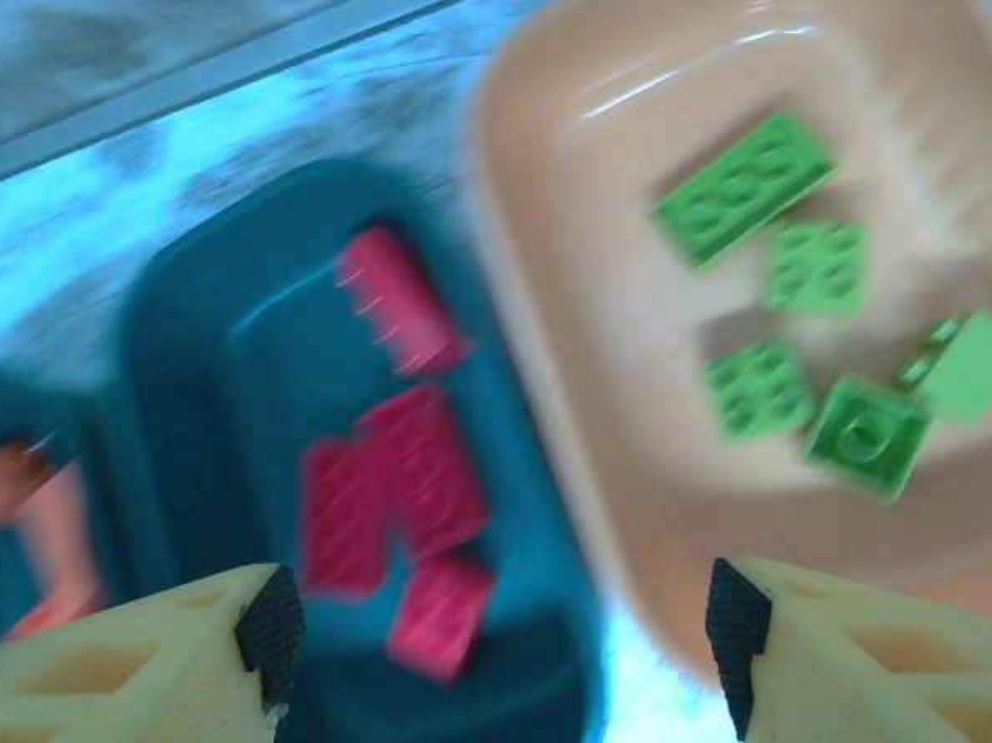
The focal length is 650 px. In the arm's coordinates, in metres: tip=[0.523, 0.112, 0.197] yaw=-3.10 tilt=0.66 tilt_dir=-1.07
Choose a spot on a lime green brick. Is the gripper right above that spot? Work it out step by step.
Lime green brick: at (778, 163)
Going straight down, the gripper lands at: (640, 493)
Error right in the image ≈ 0.058 m
Error up in the image ≈ 0.123 m
Image right, in the arm's axes = (cos(yaw), sin(yaw)) = (cos(-3.10), sin(-3.10)) = (-0.999, -0.042)
Image up, in the arm's axes = (-sin(yaw), cos(yaw)) = (0.042, -0.999)
Move = error right × image right + error up × image up = 0.058 × (-0.999, -0.042) + 0.123 × (0.042, -0.999) = (-0.053, -0.125) m
Target = tip + move = (0.523, 0.112) + (-0.053, -0.125) = (0.470, -0.013) m
Length of the move = √((-0.053)² + (-0.125)²) = 0.136 m
Lined up (within 0.02 m)? 0.136 ≥ 0.02, so no
